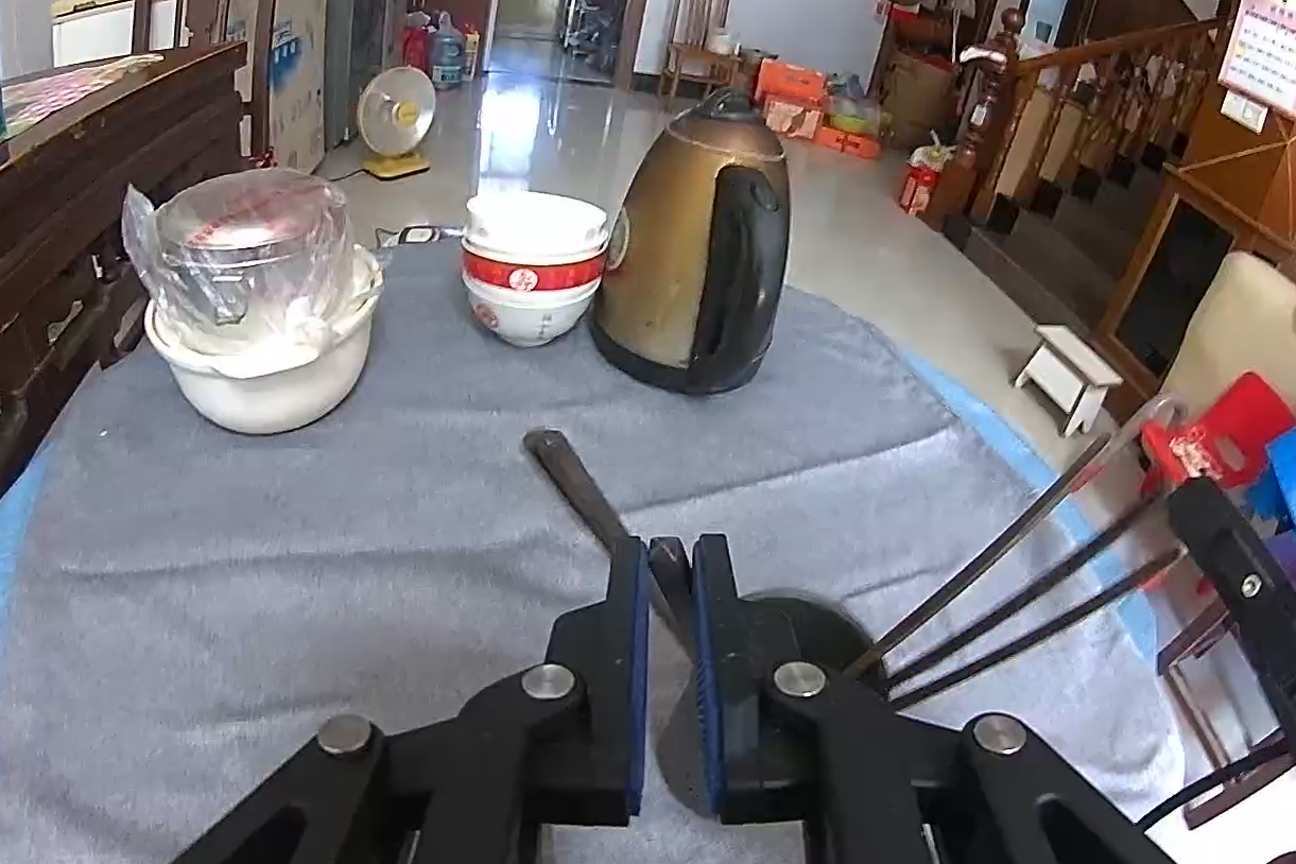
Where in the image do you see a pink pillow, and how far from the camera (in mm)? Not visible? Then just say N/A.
N/A
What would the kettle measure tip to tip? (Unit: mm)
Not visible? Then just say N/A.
246 millimeters.
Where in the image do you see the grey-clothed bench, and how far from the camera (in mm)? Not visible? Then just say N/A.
237,563, 319 millimeters
